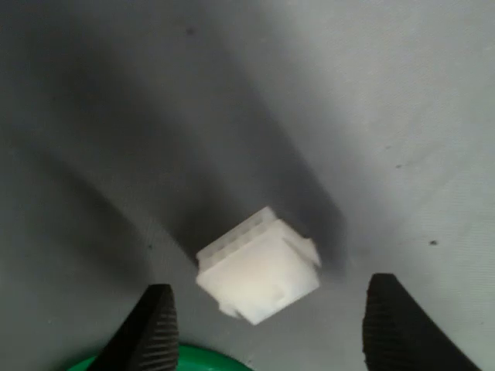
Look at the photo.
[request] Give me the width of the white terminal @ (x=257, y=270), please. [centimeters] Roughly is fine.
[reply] 3
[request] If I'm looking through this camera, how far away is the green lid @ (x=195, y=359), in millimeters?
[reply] 145
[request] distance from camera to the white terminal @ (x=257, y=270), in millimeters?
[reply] 126
